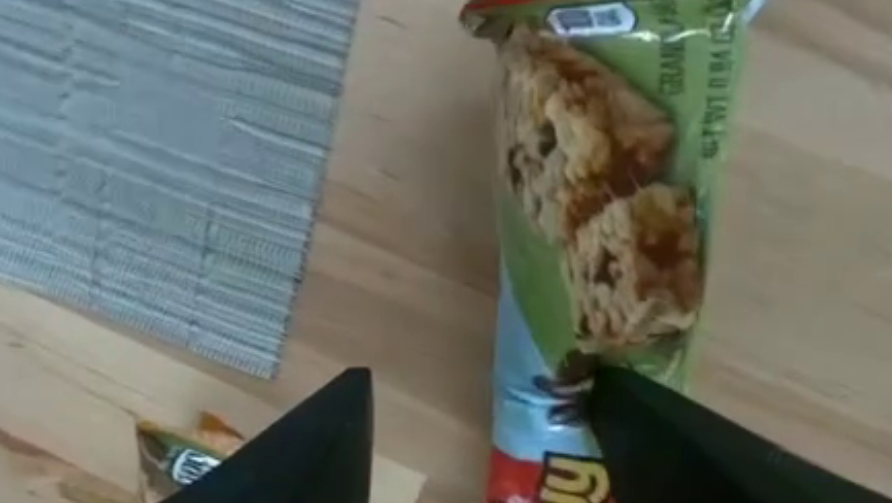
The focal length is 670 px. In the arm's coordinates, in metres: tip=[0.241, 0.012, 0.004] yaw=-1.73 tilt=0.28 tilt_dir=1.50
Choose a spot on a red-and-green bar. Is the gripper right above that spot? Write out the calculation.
Red-and-green bar: at (612, 277)
Going straight down, the gripper lands at: (496, 385)
Offset right in the picture ≈ 0.017 m
Offset up in the picture ≈ 0.023 m
Picture right, in the arm's axes = (cos(yaw), sin(yaw)) = (cos(-1.73), sin(-1.73)) = (-0.159, -0.987)
Picture up, in the arm's axes = (-sin(yaw), cos(yaw)) = (0.987, -0.159)
Move = offset right × picture right + offset up × picture up = 0.017 × (-0.159, -0.987) + 0.023 × (0.987, -0.159) = (0.020, -0.020) m
New position = tip + move = (0.241, 0.012) + (0.020, -0.020) = (0.261, -0.008) m
Length of the move = √(0.020² + (-0.020)²) = 0.028 m
Lined up (within 0.02 m)? 0.028 ≥ 0.02, so no
